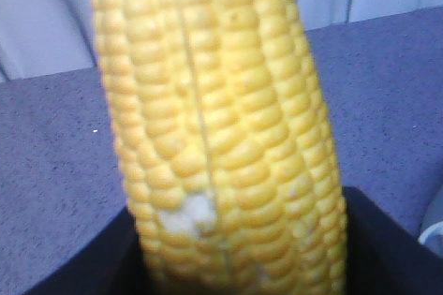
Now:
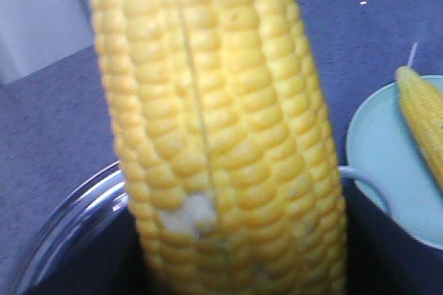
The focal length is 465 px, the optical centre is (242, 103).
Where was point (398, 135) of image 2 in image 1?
out of view
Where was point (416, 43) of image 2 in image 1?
out of view
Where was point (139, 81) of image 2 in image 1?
moved
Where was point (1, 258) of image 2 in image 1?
[343, 155]
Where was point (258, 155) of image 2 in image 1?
moved
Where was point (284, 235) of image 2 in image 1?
moved
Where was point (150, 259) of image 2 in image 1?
on the gripper
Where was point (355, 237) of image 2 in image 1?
on the gripper
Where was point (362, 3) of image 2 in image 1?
out of view
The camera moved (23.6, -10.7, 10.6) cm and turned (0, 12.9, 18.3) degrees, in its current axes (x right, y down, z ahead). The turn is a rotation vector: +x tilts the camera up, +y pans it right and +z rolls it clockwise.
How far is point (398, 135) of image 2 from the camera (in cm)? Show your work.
In image 1: out of view, so can't triangulate
Depth by eye ≈ 48.7 cm
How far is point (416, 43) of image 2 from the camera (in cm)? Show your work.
In image 1: out of view, so can't triangulate
Depth by eye ≈ 57.7 cm
